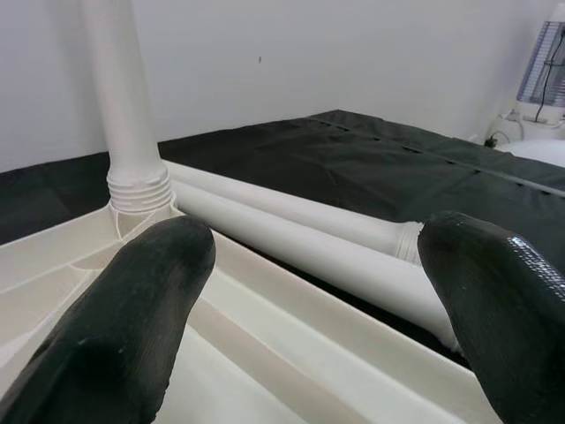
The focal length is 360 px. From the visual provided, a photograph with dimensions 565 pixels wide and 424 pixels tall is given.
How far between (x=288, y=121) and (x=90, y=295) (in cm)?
59.8

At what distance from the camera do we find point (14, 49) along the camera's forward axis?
1.087 feet

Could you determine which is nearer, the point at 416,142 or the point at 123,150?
the point at 123,150

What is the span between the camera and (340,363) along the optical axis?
0.20m

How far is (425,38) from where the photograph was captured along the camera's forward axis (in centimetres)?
80.9

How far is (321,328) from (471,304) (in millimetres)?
149

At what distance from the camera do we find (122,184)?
26.4 centimetres

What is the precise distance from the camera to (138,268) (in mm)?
68

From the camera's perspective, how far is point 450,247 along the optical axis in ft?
0.28

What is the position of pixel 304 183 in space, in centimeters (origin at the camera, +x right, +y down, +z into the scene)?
(1.9, -3.3, 40.9)

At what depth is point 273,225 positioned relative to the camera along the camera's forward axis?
282 mm

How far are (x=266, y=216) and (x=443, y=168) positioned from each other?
11.40 inches

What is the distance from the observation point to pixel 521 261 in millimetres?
68

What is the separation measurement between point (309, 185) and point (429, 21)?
0.63 m

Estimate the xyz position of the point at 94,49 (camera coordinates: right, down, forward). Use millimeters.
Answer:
(-123, -104, 226)

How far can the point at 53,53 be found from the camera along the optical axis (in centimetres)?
35.2

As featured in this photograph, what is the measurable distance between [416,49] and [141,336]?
2.942 feet

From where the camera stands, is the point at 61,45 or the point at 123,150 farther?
the point at 61,45

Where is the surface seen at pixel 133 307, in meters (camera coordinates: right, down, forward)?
(-0.026, 0.016, 0.061)

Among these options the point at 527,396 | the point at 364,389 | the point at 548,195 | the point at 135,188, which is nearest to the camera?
the point at 527,396

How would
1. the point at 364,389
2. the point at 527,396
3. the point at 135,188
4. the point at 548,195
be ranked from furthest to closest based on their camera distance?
the point at 548,195 → the point at 135,188 → the point at 364,389 → the point at 527,396

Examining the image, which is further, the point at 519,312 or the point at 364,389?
the point at 364,389

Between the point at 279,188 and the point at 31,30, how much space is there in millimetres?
282
